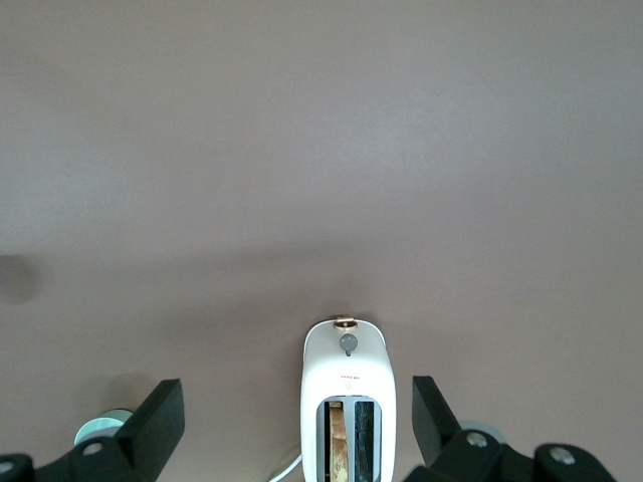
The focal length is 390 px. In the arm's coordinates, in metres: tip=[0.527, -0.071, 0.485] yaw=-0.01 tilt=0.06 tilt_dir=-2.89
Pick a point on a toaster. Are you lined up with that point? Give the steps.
Toaster: at (349, 399)
Spot straight below the gripper: (330, 240)
Error right in the picture: about 0.028 m
Error up in the picture: about -0.216 m
Picture right, in the arm's axes = (cos(yaw), sin(yaw)) = (cos(-0.01), sin(-0.01)) = (1.000, -0.010)
Picture up, in the arm's axes = (-sin(yaw), cos(yaw)) = (0.010, 1.000)
Move = error right * picture right + error up * picture up = 0.028 * (1.000, -0.010) + (-0.216) * (0.010, 1.000) = (0.026, -0.216) m
Target = tip + move = (0.527, -0.071) + (0.026, -0.216) = (0.553, -0.287) m
Length of the move = sqrt(0.026^2 + (-0.216)^2) = 0.218 m
Lined up (within 0.02 m)? 0.218 >= 0.02, so no
